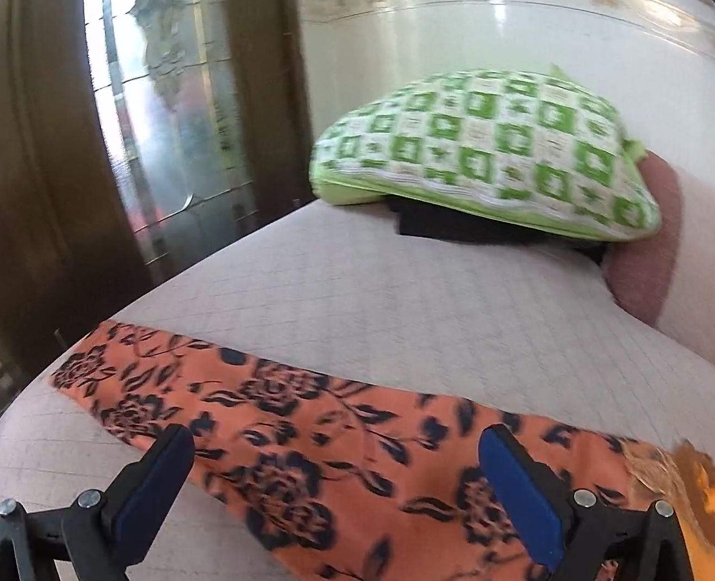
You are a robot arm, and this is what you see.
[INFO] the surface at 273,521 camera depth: 15.5 centimetres.
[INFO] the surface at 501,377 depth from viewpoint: 26.7 centimetres.
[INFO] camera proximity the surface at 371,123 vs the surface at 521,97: The surface at 521,97.
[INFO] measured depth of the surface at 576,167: 27.6 centimetres.
